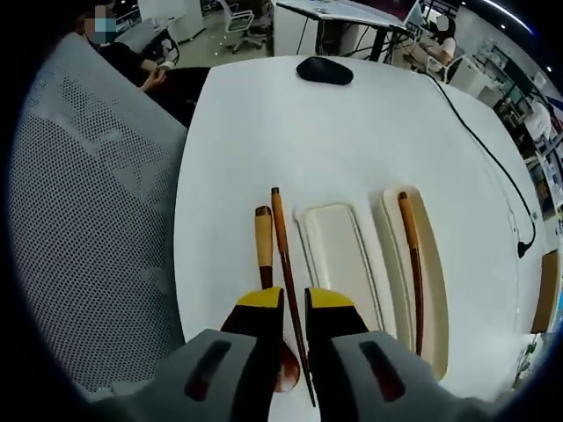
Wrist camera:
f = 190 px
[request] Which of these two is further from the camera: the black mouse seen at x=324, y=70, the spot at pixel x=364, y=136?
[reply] the black mouse seen at x=324, y=70
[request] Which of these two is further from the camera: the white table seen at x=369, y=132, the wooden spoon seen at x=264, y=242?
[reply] the white table
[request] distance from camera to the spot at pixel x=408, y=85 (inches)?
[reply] 11.5 inches
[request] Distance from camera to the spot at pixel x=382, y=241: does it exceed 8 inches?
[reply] no
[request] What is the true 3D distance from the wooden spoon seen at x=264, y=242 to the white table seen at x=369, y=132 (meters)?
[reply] 0.192 meters
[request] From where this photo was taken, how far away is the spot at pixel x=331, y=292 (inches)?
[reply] 3.8 inches
